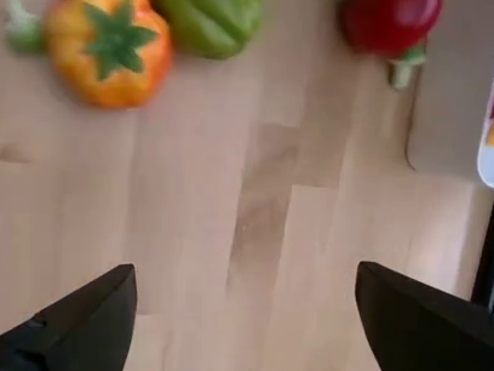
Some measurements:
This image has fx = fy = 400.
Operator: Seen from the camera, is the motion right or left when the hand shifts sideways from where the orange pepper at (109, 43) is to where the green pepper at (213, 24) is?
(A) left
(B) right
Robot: (B)
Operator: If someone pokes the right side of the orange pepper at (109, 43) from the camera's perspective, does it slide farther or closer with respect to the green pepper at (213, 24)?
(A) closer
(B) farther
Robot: (B)
